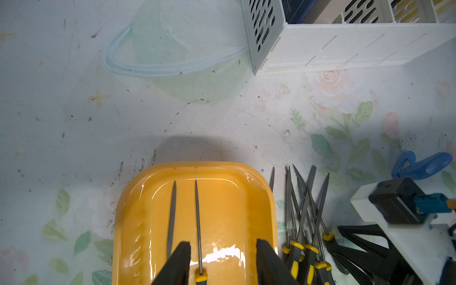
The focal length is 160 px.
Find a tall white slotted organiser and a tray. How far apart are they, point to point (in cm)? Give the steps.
Tall white slotted organiser: at (369, 40), depth ≈ 23.2 cm
Tray: at (236, 199), depth ≈ 23.9 cm
Offset in the image plane ≈ 29.1 cm
Depth offset = 23.9 − 23.2 = 0.7 cm
Straight-line distance = √(offset in the image plane² + depth offset²) = √(29.1² + 0.7²) = 29.1 cm
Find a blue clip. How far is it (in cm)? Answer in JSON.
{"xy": [409, 171], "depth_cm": 27.5}
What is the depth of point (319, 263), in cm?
23.3
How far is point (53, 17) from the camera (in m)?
0.226
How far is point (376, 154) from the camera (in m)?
0.296
